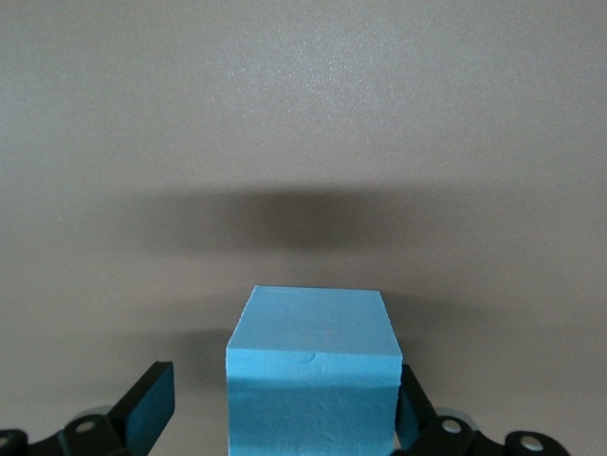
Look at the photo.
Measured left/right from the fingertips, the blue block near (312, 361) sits 0.012 m to the right.
